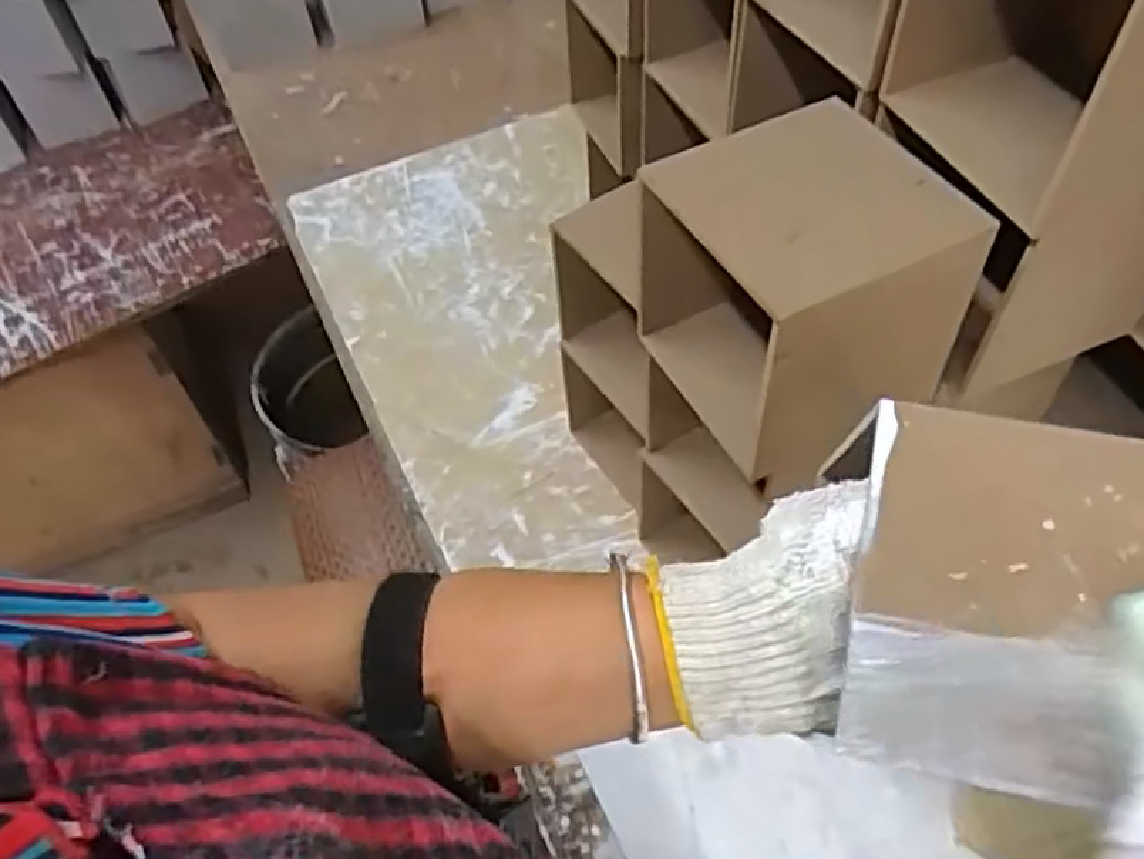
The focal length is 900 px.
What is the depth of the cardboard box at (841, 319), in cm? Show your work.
Edge pixels: (695, 414), (991, 215)
Physical size ~ 17.1 cm
Size in pixels = sqrt((991 - 695)**2 + (414 - 215)**2) = 357 px
Distance = focal length * physical size / size in pixels = 900 * 17.1 / 357 = 43.1 cm
